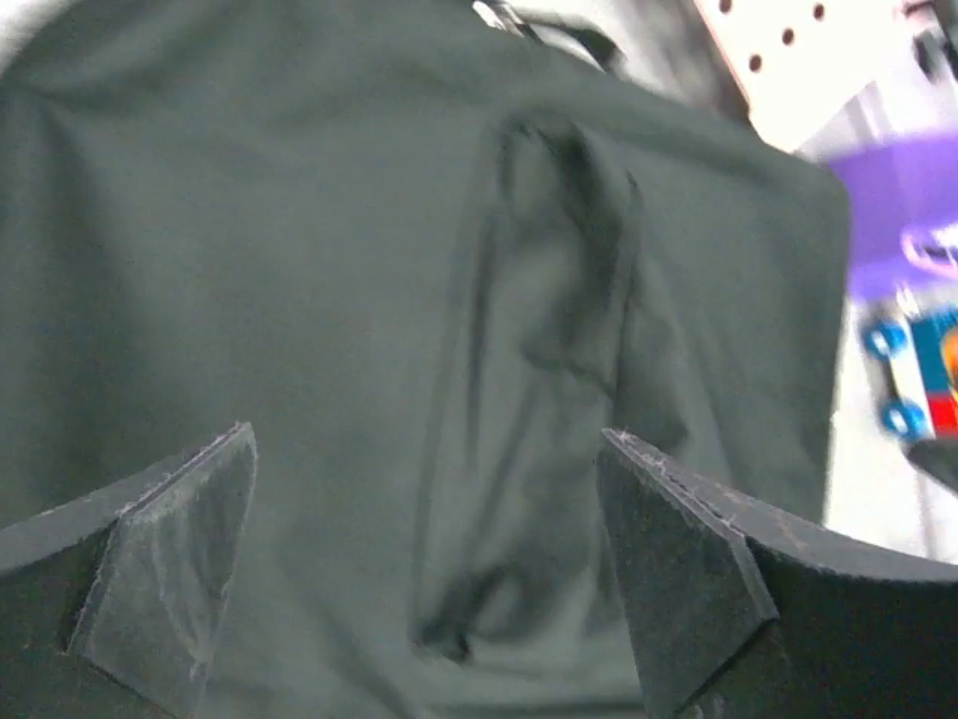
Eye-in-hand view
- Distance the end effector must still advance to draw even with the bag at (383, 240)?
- Looking down the gripper's axis, the fingertips are behind the bag at (383, 240) by 120mm.
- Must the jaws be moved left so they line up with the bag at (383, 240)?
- yep
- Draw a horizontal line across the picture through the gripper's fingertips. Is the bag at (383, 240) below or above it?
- In the picture, the bag at (383, 240) is above the gripper's fingertips.
